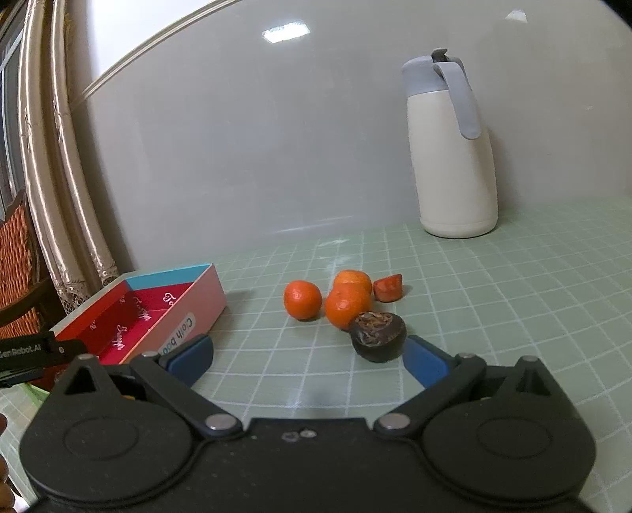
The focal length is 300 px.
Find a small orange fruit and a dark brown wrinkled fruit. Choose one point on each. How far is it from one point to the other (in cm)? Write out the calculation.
Small orange fruit: at (301, 296), depth ≈ 28.0 cm
Dark brown wrinkled fruit: at (378, 334), depth ≈ 20.9 cm
Gap in the image plane ≈ 6.2 cm
Depth gap = 28.0 − 20.9 = 7.1 cm
Straight-line distance = √(gap in the image plane² + depth gap²) = √(6.2² + 7.1²) = 9.4 cm
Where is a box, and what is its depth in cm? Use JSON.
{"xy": [141, 312], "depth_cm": 39.0}
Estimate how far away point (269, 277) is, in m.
0.419
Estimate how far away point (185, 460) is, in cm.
4.2
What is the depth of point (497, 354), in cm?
17.8
